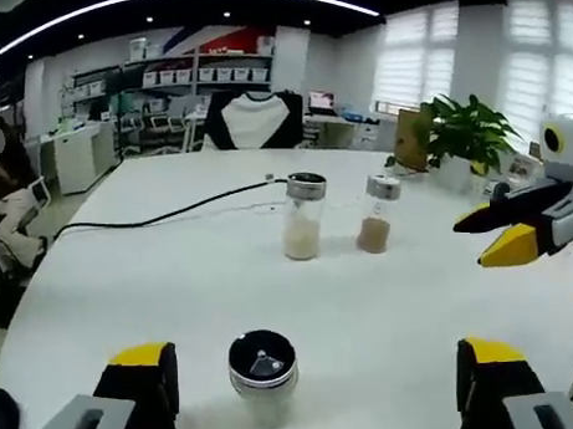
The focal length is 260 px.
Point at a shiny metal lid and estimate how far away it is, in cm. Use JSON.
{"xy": [306, 185], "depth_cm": 34.5}
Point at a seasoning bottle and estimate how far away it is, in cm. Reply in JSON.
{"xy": [383, 189], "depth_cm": 39.1}
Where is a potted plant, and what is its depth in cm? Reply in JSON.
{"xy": [461, 136], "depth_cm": 78.3}
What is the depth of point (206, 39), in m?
3.627
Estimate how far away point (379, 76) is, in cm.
363.5
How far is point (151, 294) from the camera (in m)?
0.284
